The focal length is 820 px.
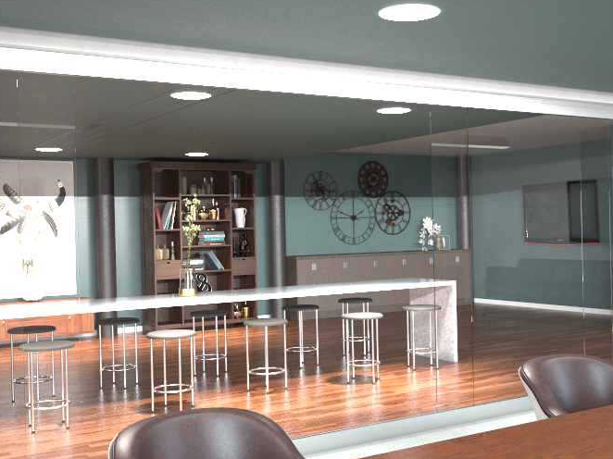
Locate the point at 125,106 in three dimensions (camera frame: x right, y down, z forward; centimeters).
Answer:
(-123, -83, 568)

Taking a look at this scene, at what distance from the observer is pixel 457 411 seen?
4782 mm

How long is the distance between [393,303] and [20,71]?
27.0 feet

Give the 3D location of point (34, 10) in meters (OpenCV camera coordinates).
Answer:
(-1.04, -0.84, 3.21)

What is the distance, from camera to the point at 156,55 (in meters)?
3.81

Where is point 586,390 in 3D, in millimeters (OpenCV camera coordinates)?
(863, 498, 2483)

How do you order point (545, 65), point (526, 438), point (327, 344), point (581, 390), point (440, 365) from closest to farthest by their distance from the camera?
point (526, 438) < point (581, 390) < point (545, 65) < point (440, 365) < point (327, 344)

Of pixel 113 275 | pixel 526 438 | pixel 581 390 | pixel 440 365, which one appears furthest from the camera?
pixel 113 275

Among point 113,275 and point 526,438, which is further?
point 113,275

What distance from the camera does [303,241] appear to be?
36.2 ft

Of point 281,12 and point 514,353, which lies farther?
point 514,353

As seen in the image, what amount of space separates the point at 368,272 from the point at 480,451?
941 cm

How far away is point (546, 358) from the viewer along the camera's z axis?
97.3 inches

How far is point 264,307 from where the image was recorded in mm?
10735

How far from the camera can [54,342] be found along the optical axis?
12.0 ft

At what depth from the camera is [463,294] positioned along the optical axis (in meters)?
4.85

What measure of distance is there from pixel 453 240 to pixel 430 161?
7.48 m

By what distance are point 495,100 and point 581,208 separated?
3.33 ft

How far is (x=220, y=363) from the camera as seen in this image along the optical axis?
24.1 ft

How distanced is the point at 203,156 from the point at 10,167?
237 inches

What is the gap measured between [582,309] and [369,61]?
235 centimetres

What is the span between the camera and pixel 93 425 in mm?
5122
